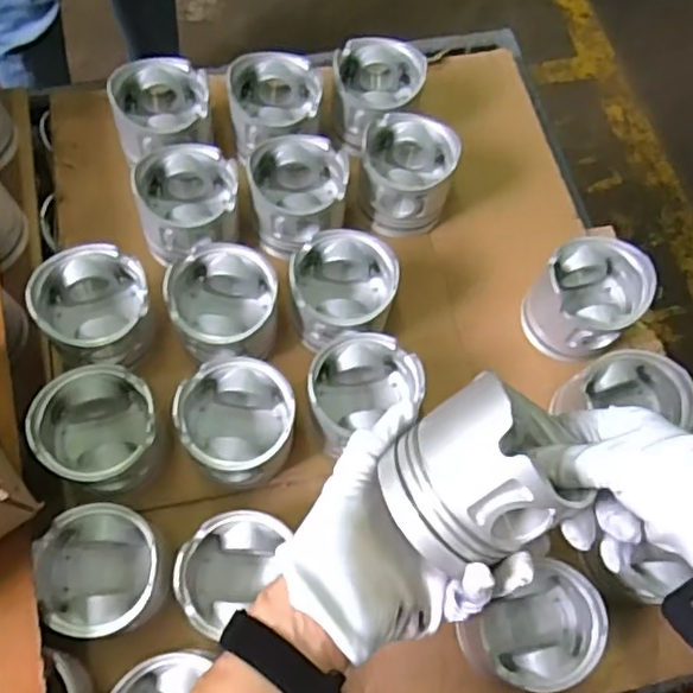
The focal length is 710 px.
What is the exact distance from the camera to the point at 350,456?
0.425 meters

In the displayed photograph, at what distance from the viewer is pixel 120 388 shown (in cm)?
57.7

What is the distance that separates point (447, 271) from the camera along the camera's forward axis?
70.4cm

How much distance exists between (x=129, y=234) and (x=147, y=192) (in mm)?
59

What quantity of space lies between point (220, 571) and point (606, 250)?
43.6cm

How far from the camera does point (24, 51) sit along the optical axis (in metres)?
1.171

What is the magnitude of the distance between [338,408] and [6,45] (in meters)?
0.927

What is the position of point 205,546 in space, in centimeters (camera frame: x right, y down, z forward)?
(-11.2, 16.0, 56.3)

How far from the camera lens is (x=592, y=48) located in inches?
70.64

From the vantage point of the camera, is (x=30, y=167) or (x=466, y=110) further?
(x=466, y=110)

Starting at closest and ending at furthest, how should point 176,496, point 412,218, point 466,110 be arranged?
point 176,496 → point 412,218 → point 466,110

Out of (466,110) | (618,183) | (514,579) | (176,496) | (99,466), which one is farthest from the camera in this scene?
(618,183)

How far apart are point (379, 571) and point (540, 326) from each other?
335mm

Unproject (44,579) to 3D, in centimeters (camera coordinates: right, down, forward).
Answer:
(-23.0, 17.8, 53.8)

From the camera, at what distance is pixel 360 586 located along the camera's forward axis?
1.266 feet

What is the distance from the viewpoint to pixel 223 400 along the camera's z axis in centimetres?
59.5

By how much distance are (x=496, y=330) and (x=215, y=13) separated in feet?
4.895

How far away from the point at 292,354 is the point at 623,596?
1.150 ft

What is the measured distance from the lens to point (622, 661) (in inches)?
22.54

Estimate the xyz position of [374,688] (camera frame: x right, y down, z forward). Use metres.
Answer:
(0.023, 0.277, 0.570)

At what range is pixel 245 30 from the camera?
1824 mm

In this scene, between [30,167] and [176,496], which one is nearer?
[176,496]
